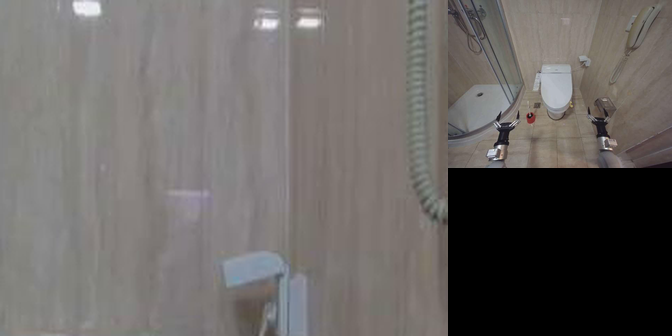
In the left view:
- Is point (169, 278) less than 200cm out from the lens? Reply YES or NO.
- YES.
- Is point (375, 204) less than 130cm out from the lens? Reply YES or NO.
- YES.
- Is point (293, 333) less than 60cm out from the lens? Reply YES or NO.
- NO.
- Is point (256, 232) less than 42cm out from the lens? Reply YES or NO.
- NO.
